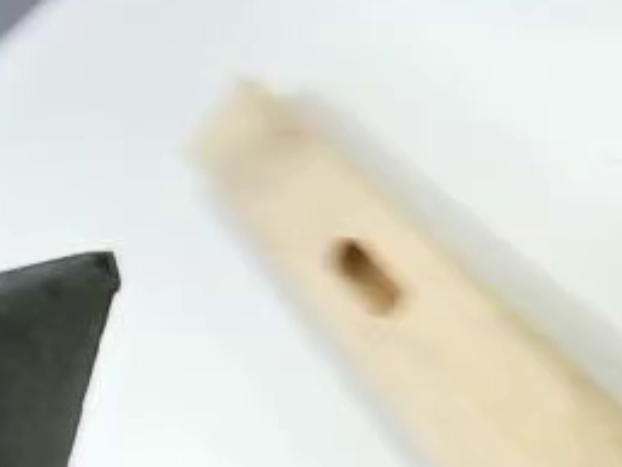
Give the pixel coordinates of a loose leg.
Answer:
[511,419]

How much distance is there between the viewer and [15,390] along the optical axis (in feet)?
0.254

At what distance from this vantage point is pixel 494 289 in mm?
214

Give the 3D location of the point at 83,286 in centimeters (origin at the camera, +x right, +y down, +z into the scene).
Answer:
(-2.9, 0.7, 9.4)

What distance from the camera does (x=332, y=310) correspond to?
23.4 centimetres

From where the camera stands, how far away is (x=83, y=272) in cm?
9.4

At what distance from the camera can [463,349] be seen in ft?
0.668

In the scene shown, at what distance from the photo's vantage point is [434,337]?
0.691 feet

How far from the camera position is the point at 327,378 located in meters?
0.228

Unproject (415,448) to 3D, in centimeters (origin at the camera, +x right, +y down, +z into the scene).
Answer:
(2.9, 6.1, 20.4)

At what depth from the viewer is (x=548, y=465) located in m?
0.174
